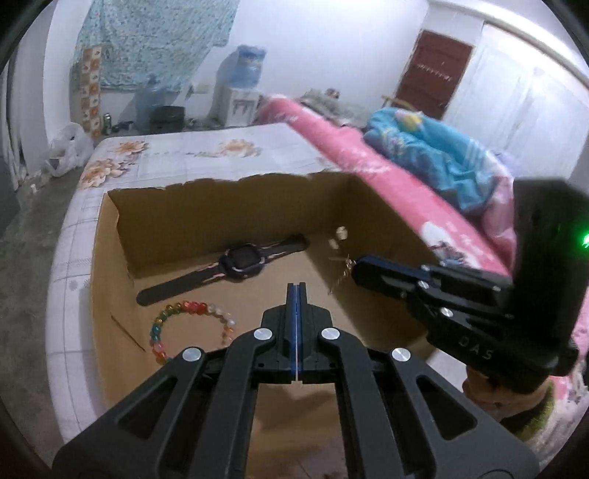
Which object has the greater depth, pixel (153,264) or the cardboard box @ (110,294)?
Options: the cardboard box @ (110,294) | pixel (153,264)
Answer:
pixel (153,264)
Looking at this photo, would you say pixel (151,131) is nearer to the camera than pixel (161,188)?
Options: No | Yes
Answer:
No
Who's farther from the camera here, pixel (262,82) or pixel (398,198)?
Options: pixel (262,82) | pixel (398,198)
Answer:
pixel (262,82)
